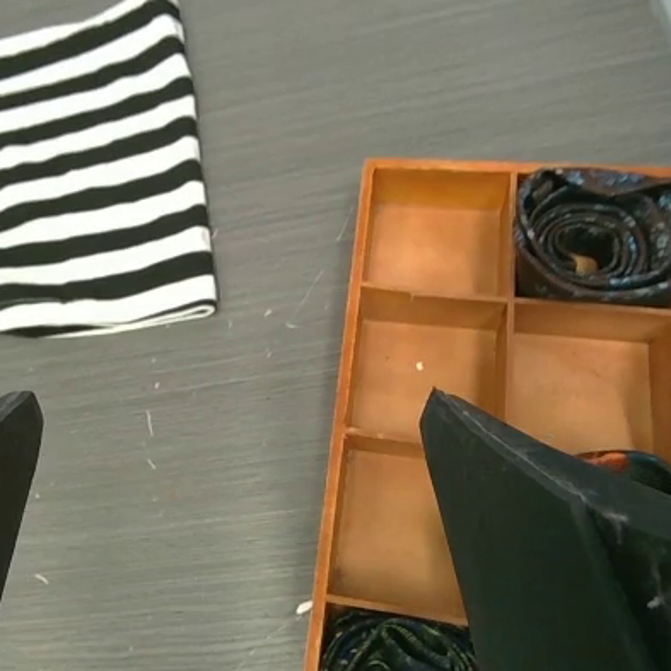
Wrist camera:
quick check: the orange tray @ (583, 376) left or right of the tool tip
Right.

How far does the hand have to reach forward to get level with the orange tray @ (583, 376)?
143 millimetres.

